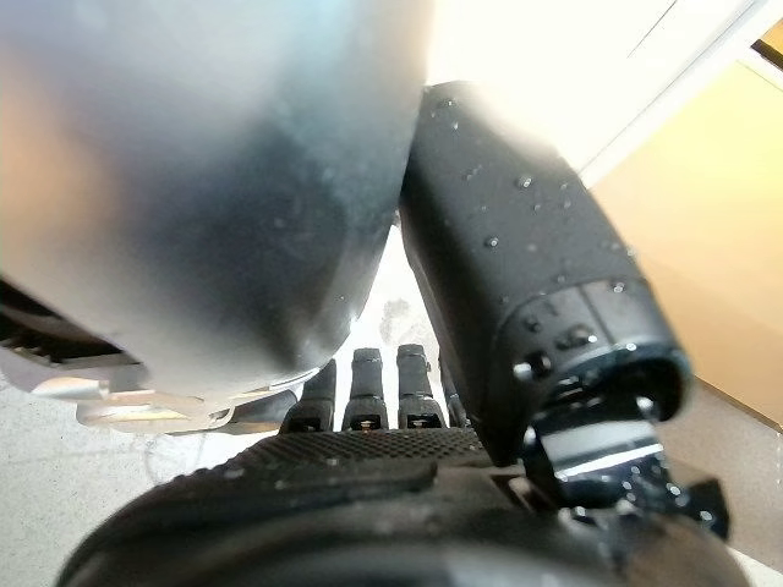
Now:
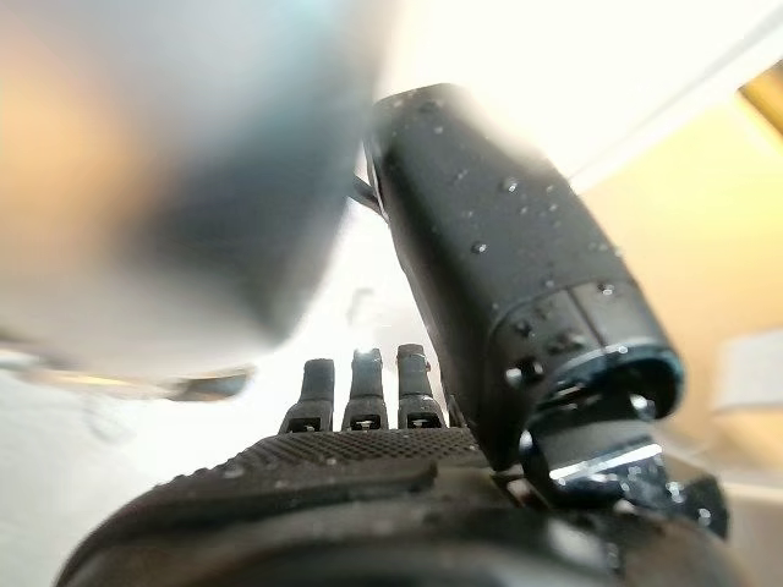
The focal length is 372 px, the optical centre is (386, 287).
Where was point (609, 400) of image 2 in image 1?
on the gripper
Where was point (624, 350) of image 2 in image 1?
on the gripper
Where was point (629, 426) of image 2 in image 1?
on the gripper
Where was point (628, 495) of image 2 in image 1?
on the gripper
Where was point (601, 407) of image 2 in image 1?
on the gripper
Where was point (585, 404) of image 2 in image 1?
on the gripper
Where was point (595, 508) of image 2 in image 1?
on the gripper
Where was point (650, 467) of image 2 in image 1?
on the gripper
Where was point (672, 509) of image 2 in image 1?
on the gripper
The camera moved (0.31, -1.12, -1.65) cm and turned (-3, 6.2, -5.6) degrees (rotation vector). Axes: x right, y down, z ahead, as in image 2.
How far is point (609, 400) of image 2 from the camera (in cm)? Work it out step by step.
Match in image 1: it moves with the camera, so can't triangulate
Estimated depth ≈ 5.1 cm
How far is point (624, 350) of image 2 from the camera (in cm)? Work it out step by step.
Match in image 1: it moves with the camera, so can't triangulate
Estimated depth ≈ 4.5 cm
